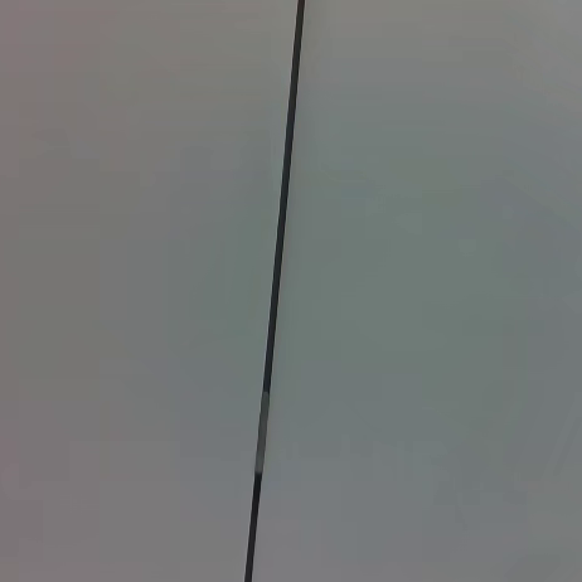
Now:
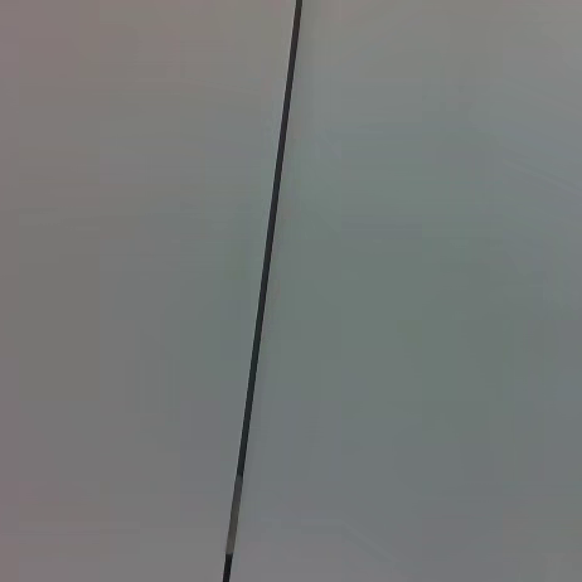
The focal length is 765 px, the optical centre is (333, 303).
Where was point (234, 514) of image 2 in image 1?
[262, 431]
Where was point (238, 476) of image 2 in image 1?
[265, 393]
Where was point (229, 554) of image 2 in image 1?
[259, 473]
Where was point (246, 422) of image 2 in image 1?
[270, 336]
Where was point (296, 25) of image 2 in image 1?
out of view
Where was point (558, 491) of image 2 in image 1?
out of view
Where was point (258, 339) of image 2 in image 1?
[280, 248]
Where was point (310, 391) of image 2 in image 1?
[337, 301]
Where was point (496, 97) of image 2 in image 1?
out of view
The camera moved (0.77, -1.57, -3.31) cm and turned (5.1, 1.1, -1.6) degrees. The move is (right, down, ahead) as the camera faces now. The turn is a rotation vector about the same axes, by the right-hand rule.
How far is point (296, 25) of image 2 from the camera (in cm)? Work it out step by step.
Match in image 1: out of view, so can't triangulate
Estimated depth ~ 48.9 cm
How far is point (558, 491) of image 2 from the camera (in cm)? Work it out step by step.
Match in image 1: out of view, so can't triangulate
Estimated depth ~ 48.0 cm
